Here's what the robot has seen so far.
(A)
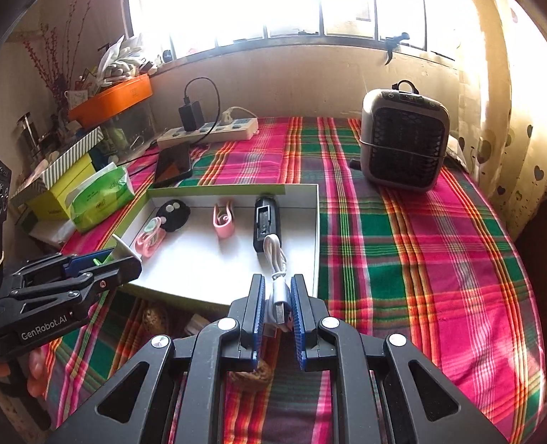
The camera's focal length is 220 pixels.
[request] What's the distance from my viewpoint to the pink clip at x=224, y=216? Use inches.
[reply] 9.8 inches
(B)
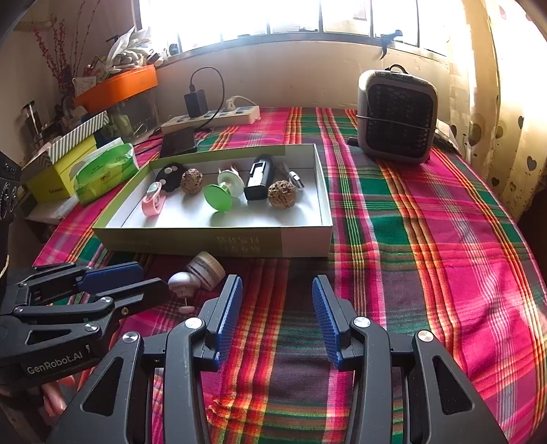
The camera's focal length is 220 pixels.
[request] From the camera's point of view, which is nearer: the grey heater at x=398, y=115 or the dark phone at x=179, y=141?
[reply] The grey heater
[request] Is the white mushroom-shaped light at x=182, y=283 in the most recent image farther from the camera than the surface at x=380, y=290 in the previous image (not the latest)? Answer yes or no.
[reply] No
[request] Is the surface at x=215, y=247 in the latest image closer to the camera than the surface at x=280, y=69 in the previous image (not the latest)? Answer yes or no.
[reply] Yes
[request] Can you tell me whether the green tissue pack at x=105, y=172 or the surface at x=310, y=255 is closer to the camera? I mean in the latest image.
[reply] The surface at x=310, y=255
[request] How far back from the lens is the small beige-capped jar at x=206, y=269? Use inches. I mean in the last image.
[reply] 5.9 inches
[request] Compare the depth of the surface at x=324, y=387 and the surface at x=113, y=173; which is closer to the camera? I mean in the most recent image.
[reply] The surface at x=324, y=387
